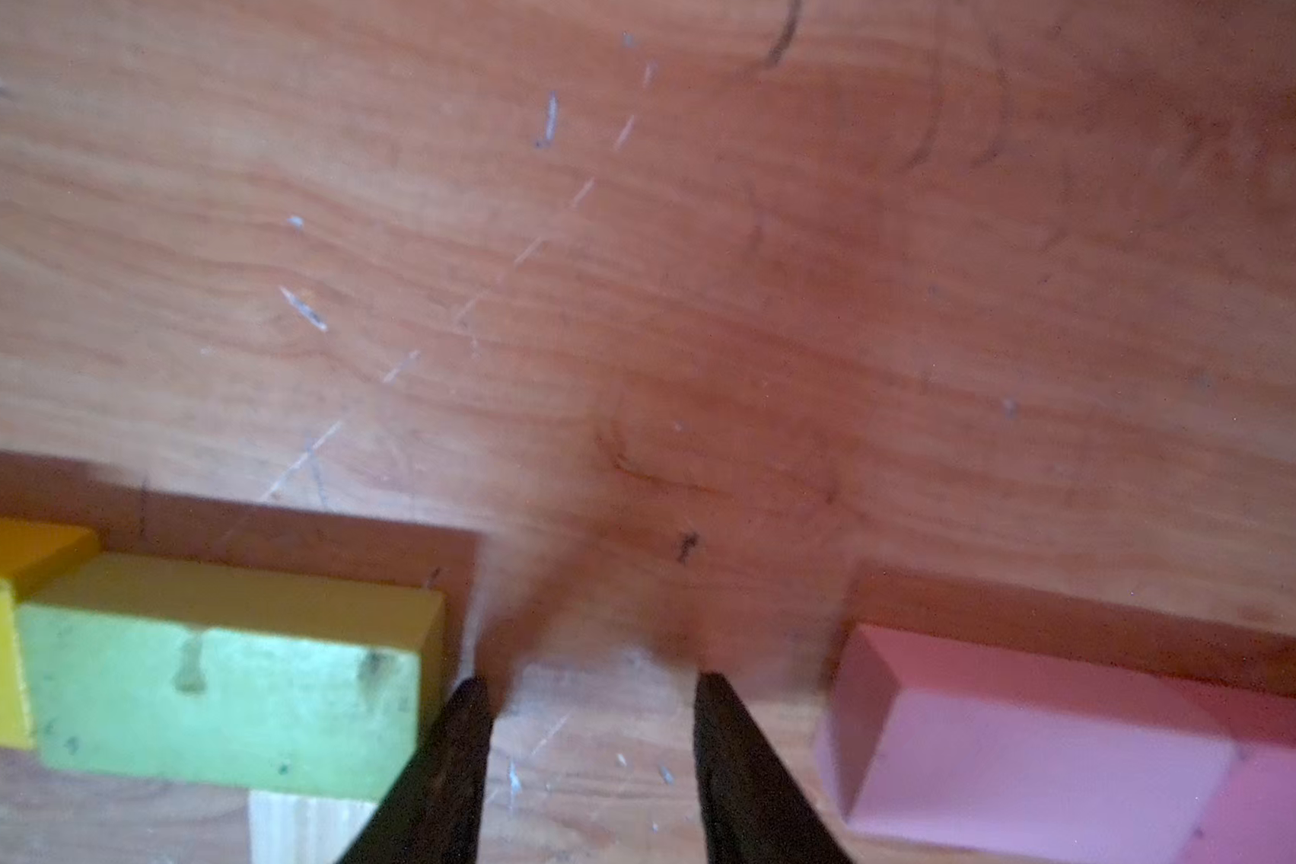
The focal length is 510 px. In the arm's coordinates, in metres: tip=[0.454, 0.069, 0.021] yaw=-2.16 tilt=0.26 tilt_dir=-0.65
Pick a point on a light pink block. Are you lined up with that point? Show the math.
Light pink block: pixel (982, 747)
Spot straight below the gripper: (598, 692)
Offset right in the image ≈ 0.063 m
Offset up in the image ≈ 0.003 m
Image right, in the arm's axes = (cos(yaw), sin(yaw)) = (cos(-2.16), sin(-2.16)) = (-0.556, -0.831)
Image up, in the arm's axes = (-sin(yaw), cos(yaw)) = (0.831, -0.556)
Move = offset right × image right + offset up × image up = 0.063 × (-0.556, -0.831) + 0.003 × (0.831, -0.556) = (-0.033, -0.054) m
Goal = tip + move = (0.454, 0.069) + (-0.033, -0.054) = (0.421, 0.015) m
Length of the move = √((-0.033)² + (-0.054)²) = 0.063 m
Lined up (within 0.02 m)? 0.063 ≥ 0.02, so no
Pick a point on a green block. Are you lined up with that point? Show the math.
Green block: pixel (267, 680)
Spot straight below the gripper: (598, 692)
Offset right in the image ≈ -0.053 m
Offset up in the image ≈ 0.014 m
Image right, in the arm's axes = (cos(yaw), sin(yaw)) = (cos(-2.16), sin(-2.16)) = (-0.556, -0.831)
Image up, in the arm's axes = (-sin(yaw), cos(yaw)) = (0.831, -0.556)
Move = offset right × image right + offset up × image up = -0.053 × (-0.556, -0.831) + 0.014 × (0.831, -0.556) = (0.041, 0.036) m
Goal = tip + move = (0.454, 0.069) + (0.041, 0.036) = (0.495, 0.105) m
Length of the move = √(0.041² + 0.036²) = 0.055 m
Lined up (within 0.02 m)? 0.055 ≥ 0.02, so no
